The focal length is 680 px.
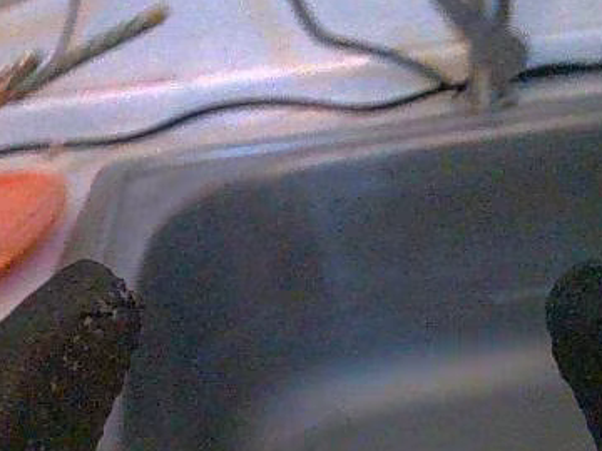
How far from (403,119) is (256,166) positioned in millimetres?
117

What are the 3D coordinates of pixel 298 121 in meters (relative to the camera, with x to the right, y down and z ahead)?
(-0.002, -0.071, 0.465)

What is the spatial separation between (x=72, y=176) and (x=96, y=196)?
4.2 cm

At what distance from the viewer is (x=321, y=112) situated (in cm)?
47.2

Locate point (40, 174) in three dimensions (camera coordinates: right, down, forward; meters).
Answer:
(-0.134, -0.026, 0.343)

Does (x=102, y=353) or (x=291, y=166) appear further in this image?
(x=291, y=166)

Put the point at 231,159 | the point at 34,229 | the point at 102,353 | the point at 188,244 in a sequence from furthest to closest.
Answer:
the point at 231,159 > the point at 188,244 > the point at 34,229 > the point at 102,353

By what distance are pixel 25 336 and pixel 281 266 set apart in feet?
1.081

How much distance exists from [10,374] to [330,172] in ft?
1.140

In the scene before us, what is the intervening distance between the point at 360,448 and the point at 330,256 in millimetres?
121

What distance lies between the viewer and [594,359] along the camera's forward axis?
0.089m

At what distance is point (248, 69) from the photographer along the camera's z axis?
48.1cm

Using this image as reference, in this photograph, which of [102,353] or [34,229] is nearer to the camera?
[102,353]

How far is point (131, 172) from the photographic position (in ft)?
1.301

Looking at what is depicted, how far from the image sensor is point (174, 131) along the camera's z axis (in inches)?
18.47

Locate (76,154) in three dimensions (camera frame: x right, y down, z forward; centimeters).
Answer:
(-14.8, -4.6, 43.8)

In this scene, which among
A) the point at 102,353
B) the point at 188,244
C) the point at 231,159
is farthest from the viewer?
the point at 231,159

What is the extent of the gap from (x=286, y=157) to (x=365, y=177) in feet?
0.163

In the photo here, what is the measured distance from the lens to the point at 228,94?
1.547 feet

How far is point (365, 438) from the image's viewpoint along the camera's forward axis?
42.1 cm

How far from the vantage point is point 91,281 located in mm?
92

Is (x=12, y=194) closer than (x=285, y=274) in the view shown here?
Yes

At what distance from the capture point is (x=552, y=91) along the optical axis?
480 millimetres
